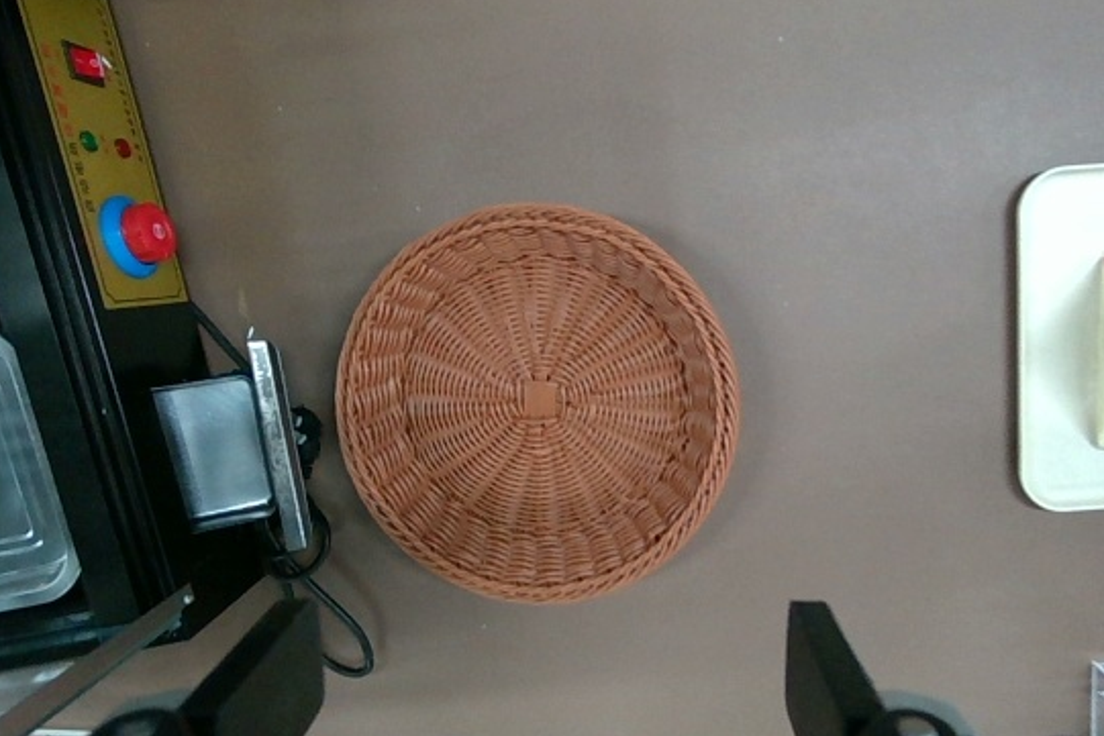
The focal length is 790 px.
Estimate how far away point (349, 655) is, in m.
0.660
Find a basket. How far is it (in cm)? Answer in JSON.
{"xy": [539, 412], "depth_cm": 61.1}
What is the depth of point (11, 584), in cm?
53.8
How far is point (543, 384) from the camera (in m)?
0.608
